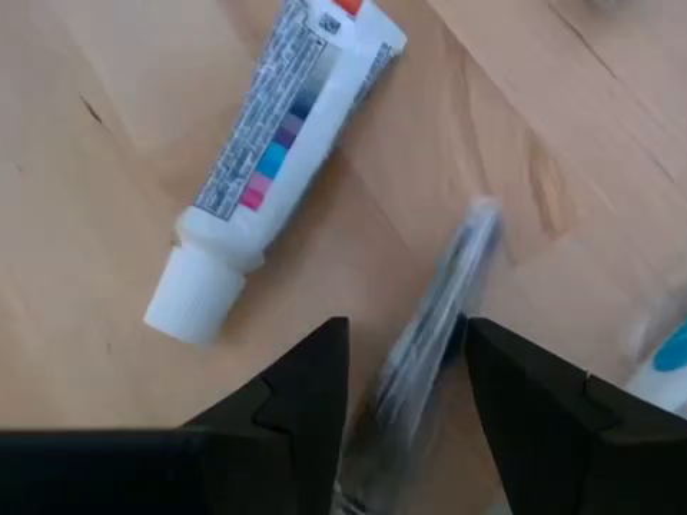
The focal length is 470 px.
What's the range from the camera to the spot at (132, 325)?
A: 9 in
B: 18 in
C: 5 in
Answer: C
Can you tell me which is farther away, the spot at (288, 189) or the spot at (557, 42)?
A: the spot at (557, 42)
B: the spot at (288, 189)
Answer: A
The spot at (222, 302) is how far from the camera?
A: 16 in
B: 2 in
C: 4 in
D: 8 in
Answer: C
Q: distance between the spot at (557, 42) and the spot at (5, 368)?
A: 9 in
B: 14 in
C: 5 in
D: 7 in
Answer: D
